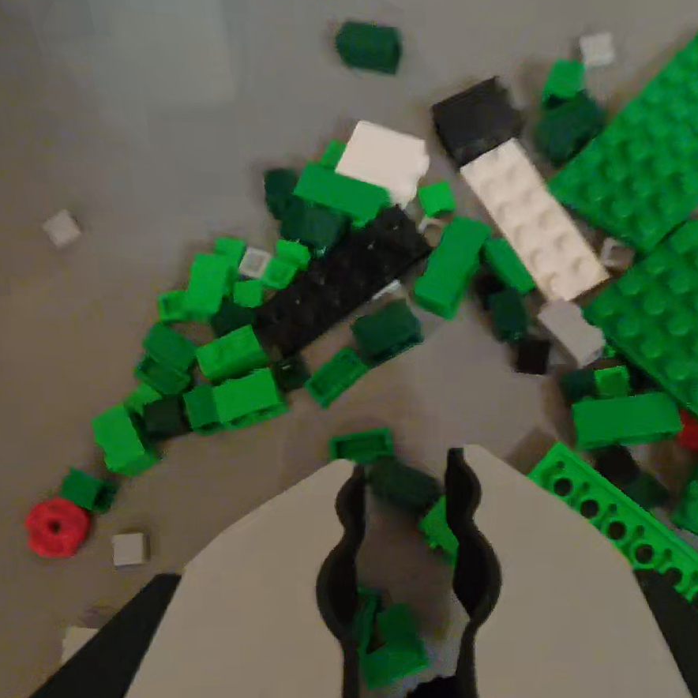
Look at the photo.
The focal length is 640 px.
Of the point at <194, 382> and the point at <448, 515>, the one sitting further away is the point at <194, 382>.
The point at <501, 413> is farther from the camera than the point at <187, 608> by 7.6 centimeters.
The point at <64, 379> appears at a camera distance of 19.2 centimeters.
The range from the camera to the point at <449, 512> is 12.5 centimeters.
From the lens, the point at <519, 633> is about 7.5 centimeters away.
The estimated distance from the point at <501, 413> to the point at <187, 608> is 10.0 centimeters.
